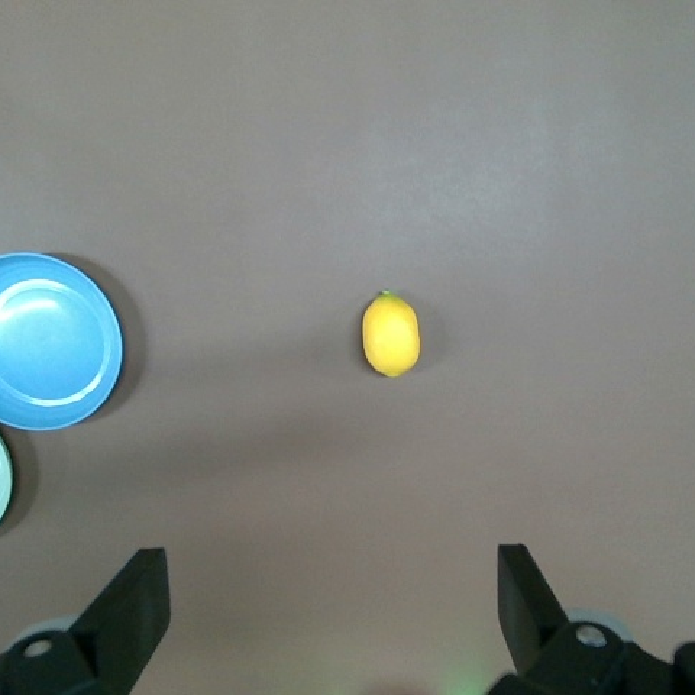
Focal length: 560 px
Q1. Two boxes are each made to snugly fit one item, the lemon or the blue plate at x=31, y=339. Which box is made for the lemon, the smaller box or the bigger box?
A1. the smaller box

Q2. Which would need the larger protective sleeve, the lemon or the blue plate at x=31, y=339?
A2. the blue plate

